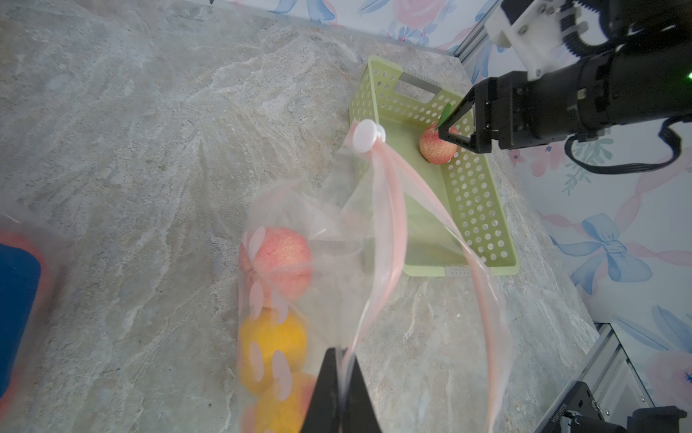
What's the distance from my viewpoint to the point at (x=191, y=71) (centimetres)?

30.9 cm

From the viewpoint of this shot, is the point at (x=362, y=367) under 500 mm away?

Yep

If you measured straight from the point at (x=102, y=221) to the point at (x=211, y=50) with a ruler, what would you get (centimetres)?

24.7 cm

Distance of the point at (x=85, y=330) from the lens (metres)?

0.197 m

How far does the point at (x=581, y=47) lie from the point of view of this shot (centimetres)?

21.8 cm

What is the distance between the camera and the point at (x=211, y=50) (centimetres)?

33.2 cm

